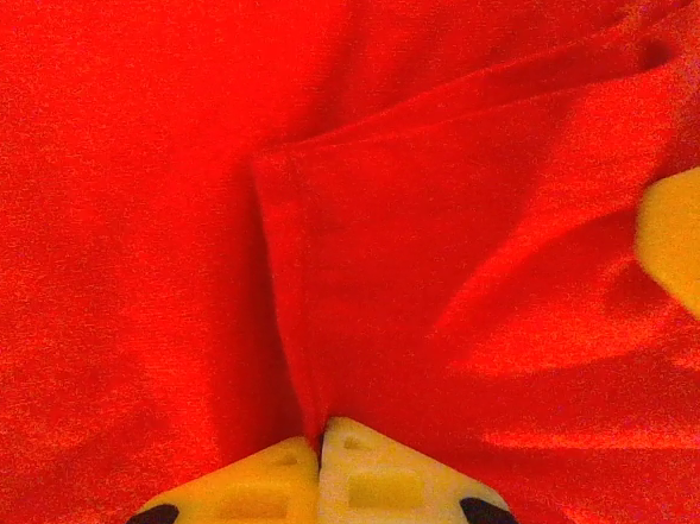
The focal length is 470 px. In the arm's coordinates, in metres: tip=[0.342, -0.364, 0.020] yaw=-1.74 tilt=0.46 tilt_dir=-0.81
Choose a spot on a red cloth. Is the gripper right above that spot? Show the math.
Red cloth: pixel (451, 151)
Spot straight below the gripper: (319, 447)
Gap right in the picture ≈ 0.029 m
Gap up in the picture ≈ 0.059 m
Picture right, in the arm's axes = (cos(yaw), sin(yaw)) = (cos(-1.74), sin(-1.74)) = (-0.168, -0.986)
Picture up, in the arm's axes = (-sin(yaw), cos(yaw)) = (0.986, -0.168)
Move = gap right × picture right + gap up × picture up = 0.029 × (-0.168, -0.986) + 0.059 × (0.986, -0.168) = (0.053, -0.039) m
Goal = tip + move = (0.342, -0.364) + (0.053, -0.039) = (0.395, -0.403) m
Length of the move = √(0.053² + (-0.039)²) = 0.066 m
Lined up (within 0.02 m)? 0.066 ≥ 0.02, so no
